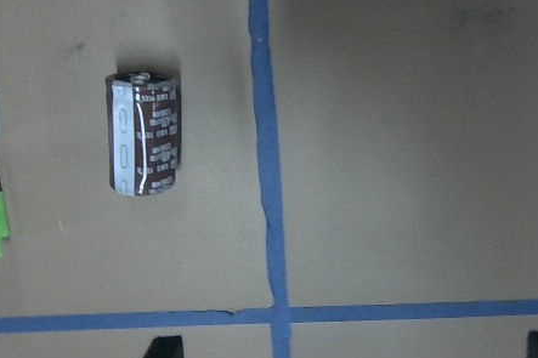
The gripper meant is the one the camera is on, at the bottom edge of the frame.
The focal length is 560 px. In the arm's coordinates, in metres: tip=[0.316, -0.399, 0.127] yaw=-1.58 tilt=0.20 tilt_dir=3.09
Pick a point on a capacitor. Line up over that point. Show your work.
Capacitor: pixel (142, 100)
Where the gripper would land: (333, 183)
Error right in the picture ≈ -0.082 m
Error up in the picture ≈ 0.050 m
Picture right, in the arm's axes = (cos(yaw), sin(yaw)) = (cos(-1.58), sin(-1.58)) = (-0.009, -1.000)
Picture up, in the arm's axes = (-sin(yaw), cos(yaw)) = (1.000, -0.009)
Move = error right × picture right + error up × picture up = -0.082 × (-0.009, -1.000) + 0.050 × (1.000, -0.009) = (0.051, 0.082) m
Target = tip + move = (0.316, -0.399) + (0.051, 0.082) = (0.367, -0.317) m
Length of the move = √(0.051² + 0.082²) = 0.097 m
Lined up before moving (within 0.02 m)? 0.097 ≥ 0.02, so no
